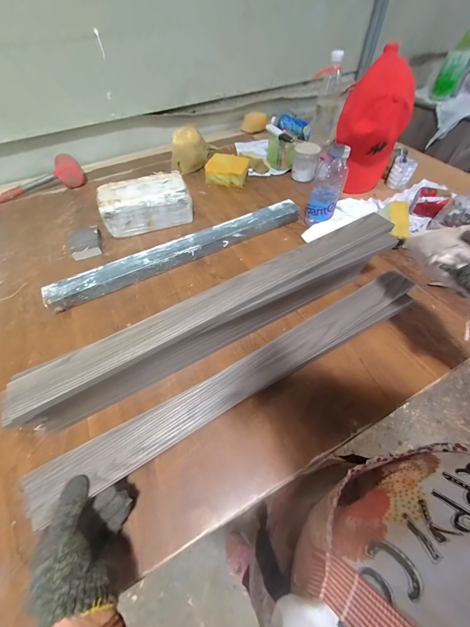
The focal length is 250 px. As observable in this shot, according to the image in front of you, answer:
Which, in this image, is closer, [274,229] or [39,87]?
[274,229]

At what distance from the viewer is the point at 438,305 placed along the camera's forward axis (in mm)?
534

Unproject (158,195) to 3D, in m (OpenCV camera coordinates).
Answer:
(-0.197, -0.303, 0.630)

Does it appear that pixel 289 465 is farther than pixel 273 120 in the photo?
No

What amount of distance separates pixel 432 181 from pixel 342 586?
109.4 cm

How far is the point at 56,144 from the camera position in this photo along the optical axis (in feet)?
2.977

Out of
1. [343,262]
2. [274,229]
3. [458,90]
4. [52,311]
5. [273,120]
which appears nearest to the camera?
[343,262]

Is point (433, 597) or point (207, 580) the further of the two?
point (207, 580)

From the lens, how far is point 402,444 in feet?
3.822

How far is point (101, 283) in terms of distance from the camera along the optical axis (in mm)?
546

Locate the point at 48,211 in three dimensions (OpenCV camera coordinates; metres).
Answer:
(-0.610, -0.335, 0.802)

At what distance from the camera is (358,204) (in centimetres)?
67.8

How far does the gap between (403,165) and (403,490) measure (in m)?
0.922

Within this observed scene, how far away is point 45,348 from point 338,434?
1.861 ft

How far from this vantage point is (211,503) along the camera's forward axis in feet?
1.132

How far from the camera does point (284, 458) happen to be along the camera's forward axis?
372 millimetres

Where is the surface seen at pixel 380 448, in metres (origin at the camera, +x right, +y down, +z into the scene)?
(0.690, 0.636, 1.159)

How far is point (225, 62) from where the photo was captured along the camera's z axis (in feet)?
3.624

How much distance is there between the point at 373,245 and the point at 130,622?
1344mm

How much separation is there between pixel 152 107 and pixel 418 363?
4.087 ft

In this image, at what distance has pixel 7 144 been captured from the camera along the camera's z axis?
844 millimetres

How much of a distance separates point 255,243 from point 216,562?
1.170 m

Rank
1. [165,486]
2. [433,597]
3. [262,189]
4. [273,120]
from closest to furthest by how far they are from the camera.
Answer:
[433,597], [165,486], [262,189], [273,120]
